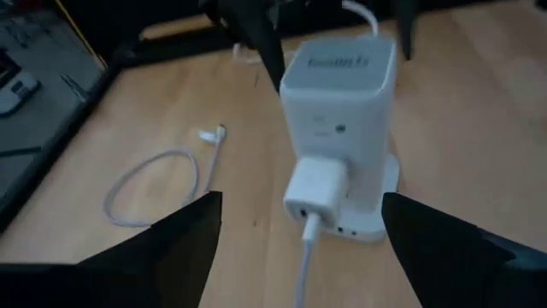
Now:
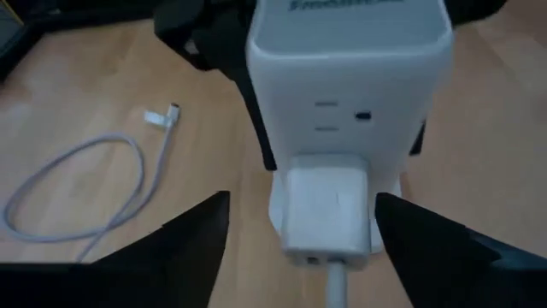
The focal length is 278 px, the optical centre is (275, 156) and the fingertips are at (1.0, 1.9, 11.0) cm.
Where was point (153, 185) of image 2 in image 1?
[205, 189]
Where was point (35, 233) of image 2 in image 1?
[124, 220]
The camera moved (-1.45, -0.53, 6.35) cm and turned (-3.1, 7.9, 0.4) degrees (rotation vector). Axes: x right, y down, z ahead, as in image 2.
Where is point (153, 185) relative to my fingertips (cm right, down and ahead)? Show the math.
Same point in image 1: (205, 189)
Lens distortion: small, but the point shifts too little to triangulate reliably
Depth by eye ~ 24.8 cm
Right of the camera = (x - centre x) * depth / focal length = (153 - 275) * 24.8 / 278 = -10.9 cm
Down from the camera = (y - centre y) * depth / focal length = (185 - 156) * 24.8 / 278 = 2.6 cm
From the fingertips = (right, down, depth) - fingertips = (-10.9, 2.6, 24.8) - (1.0, 1.9, 11.0) = (-11.9, 0.7, 13.8) cm
If I closed now, would that point be between the fingertips? no
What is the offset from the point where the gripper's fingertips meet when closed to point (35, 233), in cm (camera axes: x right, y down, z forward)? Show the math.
Same point in image 1: (124, 220)
Lens distortion: small
Without the rotation = (124, 220) rotated by (3.1, -7.9, -0.4) degrees = (73, 211)
Shift in x = 73 - 35 = 38 px
Pixels from centre = 73 - 275 = -202 px
Depth = (focal length * move right - pixels from centre * move ahead) / shift = (278 * (-1.45) - (-202) * 6.35) / 38 = (-403.1 - (-1282.7)) / 38 = 879.6 / 38 = 23.1 cm
Right of the camera ~ -20.2 cm
Down from the camera ~ 6.6 cm
From the fingertips = (right, down, depth) - fingertips = (-20.2, 6.6, 23.1) - (1.0, 1.9, 11.0) = (-21.2, 4.7, 12.1) cm
If I closed now, would that point be between the fingertips? no
